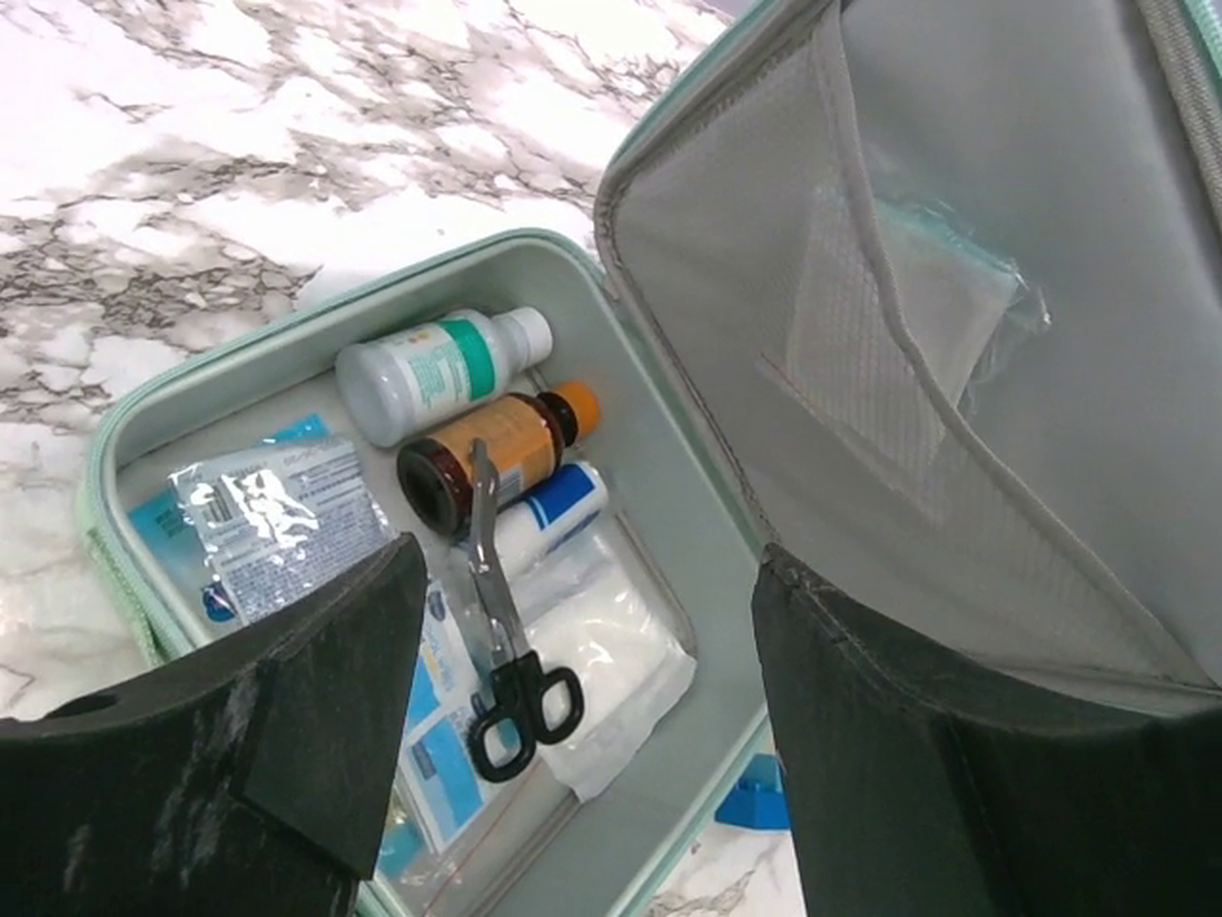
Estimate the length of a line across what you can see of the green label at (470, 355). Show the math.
True size ~ 3.6 cm
Edges: (455, 320), (488, 393)
Size in the image = sqrt((488 - 455)**2 + (393 - 320)**2) = 80 px
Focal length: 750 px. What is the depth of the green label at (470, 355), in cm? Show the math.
Depth = focal length * true size / size in the image = 750 * 3.6 / 80 = 33.8 cm
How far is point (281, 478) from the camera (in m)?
0.286
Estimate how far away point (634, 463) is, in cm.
38.6
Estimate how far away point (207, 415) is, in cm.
29.5
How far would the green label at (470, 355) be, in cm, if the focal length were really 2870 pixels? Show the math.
Depth = focal length * true size / size in the image = 2870 * 3.6 / 80 = 129.2 cm
